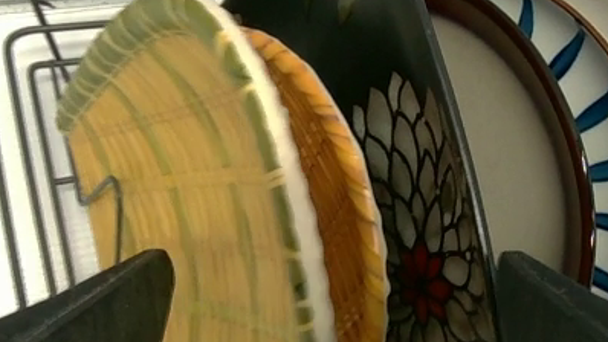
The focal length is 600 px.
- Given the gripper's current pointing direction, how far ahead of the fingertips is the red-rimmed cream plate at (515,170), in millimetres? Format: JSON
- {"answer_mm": 57}
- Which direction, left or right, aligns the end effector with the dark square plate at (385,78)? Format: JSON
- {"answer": "right"}
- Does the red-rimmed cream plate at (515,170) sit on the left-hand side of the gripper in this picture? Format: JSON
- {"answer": false}
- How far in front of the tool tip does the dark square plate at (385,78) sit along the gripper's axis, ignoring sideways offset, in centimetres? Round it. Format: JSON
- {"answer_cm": 7}
